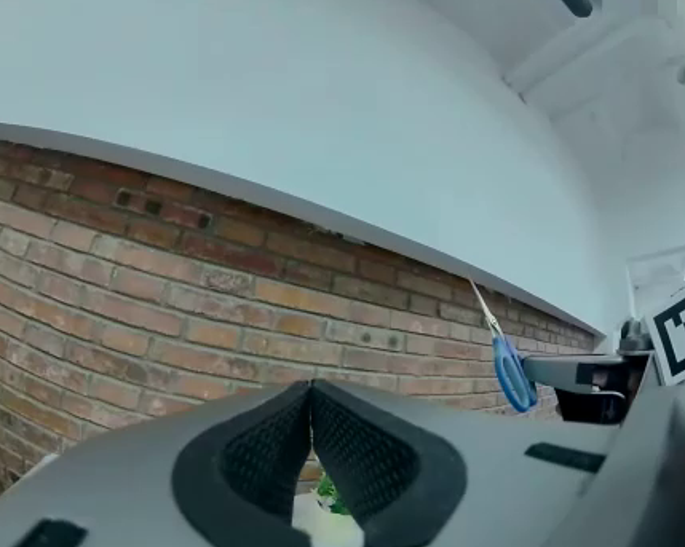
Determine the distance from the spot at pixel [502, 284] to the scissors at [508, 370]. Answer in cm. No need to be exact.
66
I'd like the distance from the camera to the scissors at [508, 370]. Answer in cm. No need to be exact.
21
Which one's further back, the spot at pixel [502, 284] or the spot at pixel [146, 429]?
spot at pixel [502, 284]
